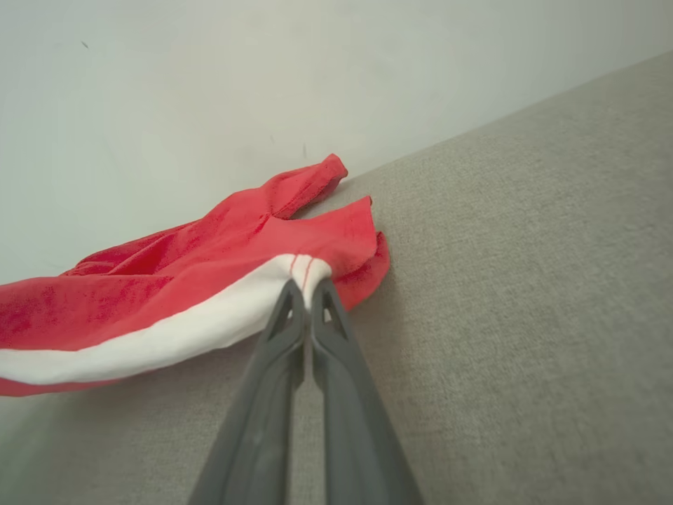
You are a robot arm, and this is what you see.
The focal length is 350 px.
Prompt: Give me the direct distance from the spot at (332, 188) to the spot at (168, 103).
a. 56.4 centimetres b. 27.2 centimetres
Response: b. 27.2 centimetres

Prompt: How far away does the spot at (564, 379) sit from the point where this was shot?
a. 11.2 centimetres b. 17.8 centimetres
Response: a. 11.2 centimetres

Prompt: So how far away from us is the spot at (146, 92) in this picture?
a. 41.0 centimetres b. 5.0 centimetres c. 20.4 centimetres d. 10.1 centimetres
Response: a. 41.0 centimetres

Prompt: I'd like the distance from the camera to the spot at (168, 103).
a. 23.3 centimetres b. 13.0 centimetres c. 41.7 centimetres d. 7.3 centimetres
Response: c. 41.7 centimetres

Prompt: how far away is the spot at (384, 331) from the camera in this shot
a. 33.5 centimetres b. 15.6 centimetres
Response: b. 15.6 centimetres

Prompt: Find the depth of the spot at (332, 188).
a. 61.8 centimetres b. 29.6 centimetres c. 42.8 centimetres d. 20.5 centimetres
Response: b. 29.6 centimetres

